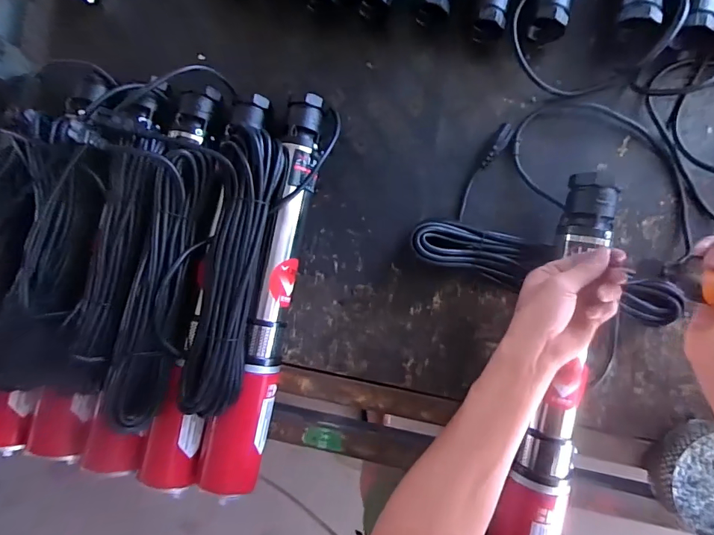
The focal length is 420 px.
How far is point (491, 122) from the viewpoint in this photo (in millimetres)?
582

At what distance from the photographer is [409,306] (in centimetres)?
58.0

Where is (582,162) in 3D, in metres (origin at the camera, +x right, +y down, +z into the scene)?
(0.311, -0.145, 0.572)

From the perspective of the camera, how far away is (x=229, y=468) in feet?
1.701

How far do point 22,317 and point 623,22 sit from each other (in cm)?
81.8

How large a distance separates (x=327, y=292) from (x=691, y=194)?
0.502m

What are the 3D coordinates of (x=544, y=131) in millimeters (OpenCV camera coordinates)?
(259, -188, 574)

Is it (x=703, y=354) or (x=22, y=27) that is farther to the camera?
(x=22, y=27)

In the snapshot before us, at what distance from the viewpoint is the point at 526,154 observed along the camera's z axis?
1.883 feet

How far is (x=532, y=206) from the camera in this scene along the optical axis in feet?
1.865

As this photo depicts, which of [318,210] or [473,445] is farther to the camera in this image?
[318,210]

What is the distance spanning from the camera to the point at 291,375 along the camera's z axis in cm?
57.8

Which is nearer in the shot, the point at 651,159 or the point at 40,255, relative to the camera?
the point at 40,255

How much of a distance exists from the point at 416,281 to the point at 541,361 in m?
0.223

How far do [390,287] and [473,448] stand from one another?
0.254 meters

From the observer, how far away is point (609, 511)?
0.529 metres

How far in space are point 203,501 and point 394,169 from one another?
1.395 m

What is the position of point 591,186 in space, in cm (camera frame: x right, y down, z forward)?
(27.0, -9.3, 47.8)

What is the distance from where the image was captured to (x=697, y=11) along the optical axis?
50.8 cm

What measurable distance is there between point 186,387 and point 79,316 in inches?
5.87

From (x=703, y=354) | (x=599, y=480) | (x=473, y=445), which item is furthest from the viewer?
(x=599, y=480)

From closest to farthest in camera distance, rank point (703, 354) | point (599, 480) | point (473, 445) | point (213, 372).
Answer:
point (703, 354)
point (473, 445)
point (213, 372)
point (599, 480)

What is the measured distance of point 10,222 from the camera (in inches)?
21.22
